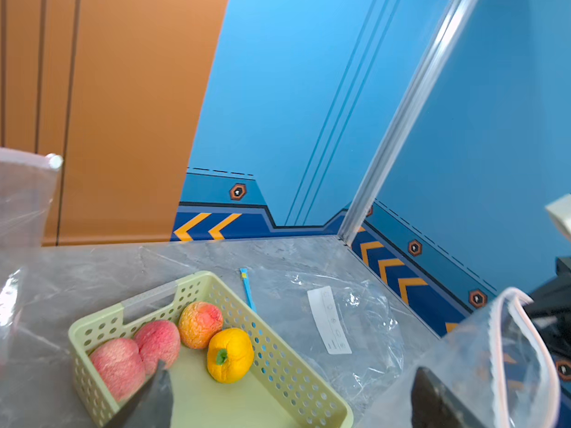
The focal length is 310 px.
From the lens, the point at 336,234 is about 107.6 centimeters away.
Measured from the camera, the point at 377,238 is 99.3 centimeters away.
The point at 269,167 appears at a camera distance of 75.5 centimeters.
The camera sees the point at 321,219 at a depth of 98.1 centimeters.
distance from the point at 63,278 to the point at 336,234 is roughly 78.2 centimeters
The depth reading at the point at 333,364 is 55.5 centimeters.
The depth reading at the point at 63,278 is 49.6 centimeters.
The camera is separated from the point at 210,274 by 50.7 centimeters.
